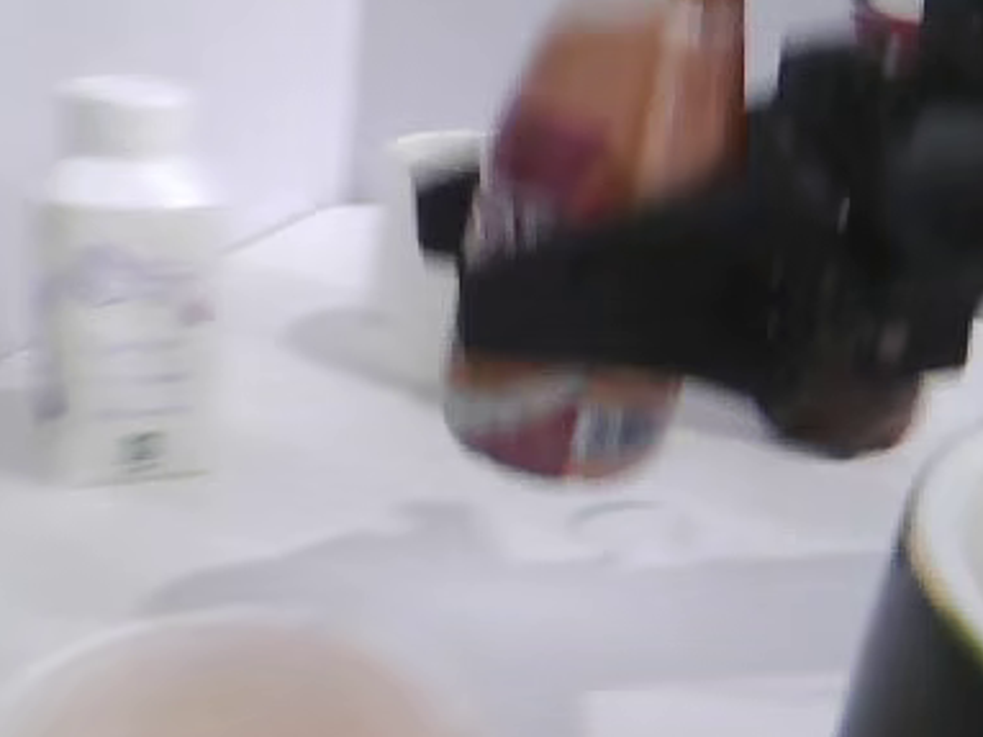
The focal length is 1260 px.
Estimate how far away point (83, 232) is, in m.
0.372
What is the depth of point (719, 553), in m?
0.412
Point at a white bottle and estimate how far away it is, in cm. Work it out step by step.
Position in the image: (134, 214)
Endpoints: (47, 281), (214, 281)
Span in pixels = 214 - 47 = 167 px
Real span ~ 5.0 cm
Depth = focal length * real span / span in pixels = 1260 * 5.0 / 167 = 37.7 cm
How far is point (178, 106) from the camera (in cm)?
38.4
